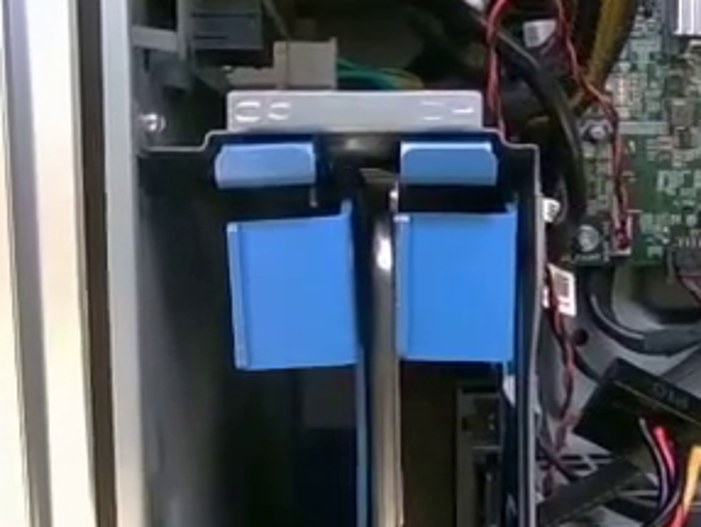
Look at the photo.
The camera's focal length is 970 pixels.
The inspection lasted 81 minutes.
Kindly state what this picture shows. The picture shows the inside of an electronic device, with blue plastic parts in a metal bay beside cables and a circuit board.
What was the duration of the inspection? The inspection lasted 81 minutes.
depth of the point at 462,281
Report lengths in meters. approximately 0.170 meters
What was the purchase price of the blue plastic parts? The photo cannot tell.
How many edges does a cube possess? A cube possesses twelve edges.
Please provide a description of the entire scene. The photo shows the interior of what appears to be a computer case, with a dark bay holding blue plastic parts at its centre. A silver metal edge runs along the left side. Cables and part of a green circuit board are visible on the right.
